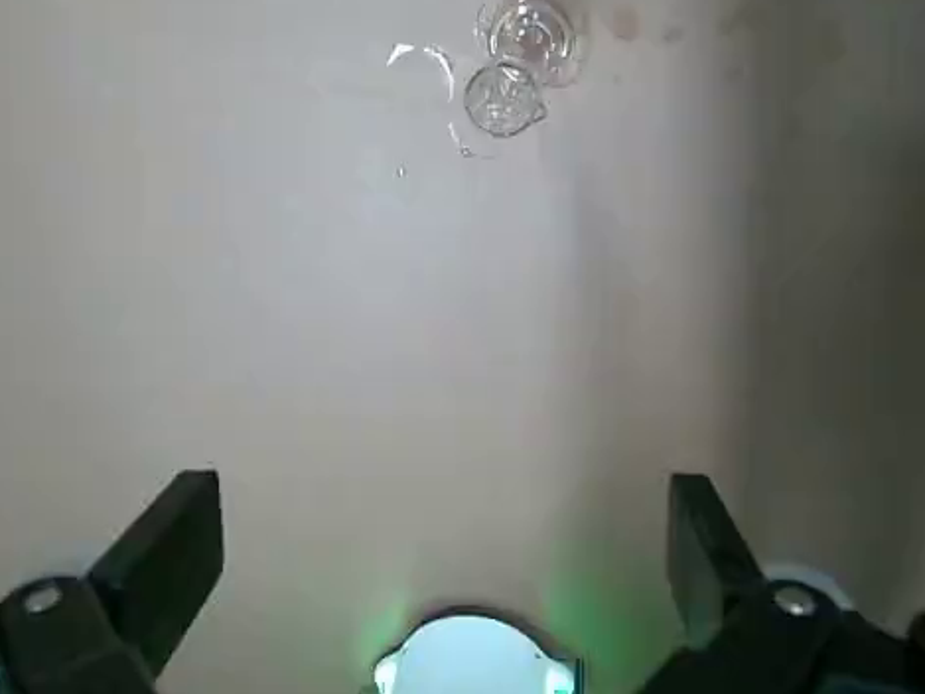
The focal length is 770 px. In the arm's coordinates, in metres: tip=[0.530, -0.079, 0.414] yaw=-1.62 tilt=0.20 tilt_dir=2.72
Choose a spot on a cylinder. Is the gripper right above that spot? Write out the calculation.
Cylinder: pixel (523, 52)
Where the gripper would land: (530, 127)
Error right in the picture ≈ -0.006 m
Error up in the picture ≈ 0.053 m
Picture right, in the arm's axes = (cos(yaw), sin(yaw)) = (cos(-1.62), sin(-1.62)) = (-0.049, -0.999)
Picture up, in the arm's axes = (-sin(yaw), cos(yaw)) = (0.999, -0.049)
Move = error right × picture right + error up × picture up = -0.006 × (-0.049, -0.999) + 0.053 × (0.999, -0.049) = (0.053, 0.003) m
New position = tip + move = (0.530, -0.079) + (0.053, 0.003) = (0.583, -0.076) m
Distance to move = √(0.053² + 0.003²) = 0.053 m
Lined up (within 0.02 m)? 0.053 ≥ 0.02, so no
